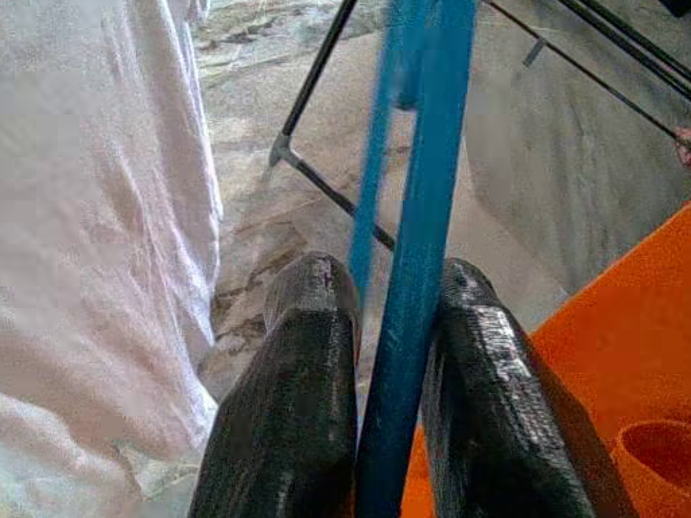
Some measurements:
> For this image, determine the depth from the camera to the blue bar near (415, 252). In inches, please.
It's 3.2 inches away.
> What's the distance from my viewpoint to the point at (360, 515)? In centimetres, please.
Looks like 7.7 centimetres.
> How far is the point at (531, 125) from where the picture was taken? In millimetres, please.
1077 millimetres or so.
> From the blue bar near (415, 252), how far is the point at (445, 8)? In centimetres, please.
I'd say 3.7 centimetres.
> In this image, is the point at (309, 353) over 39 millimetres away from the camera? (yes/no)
Yes
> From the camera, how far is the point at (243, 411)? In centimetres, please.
Around 6.3 centimetres.
